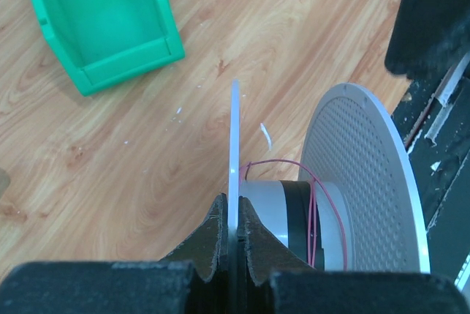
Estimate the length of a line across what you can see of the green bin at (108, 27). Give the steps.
Actual size ≈ 12.1 cm
Opposite edges: (48, 43), (169, 3)
Size in pixels = √((169 - 48)² + (43 - 3)²) = 127 px
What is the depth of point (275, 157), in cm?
36.8
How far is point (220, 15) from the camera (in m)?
0.40
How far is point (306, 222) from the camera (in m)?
0.16
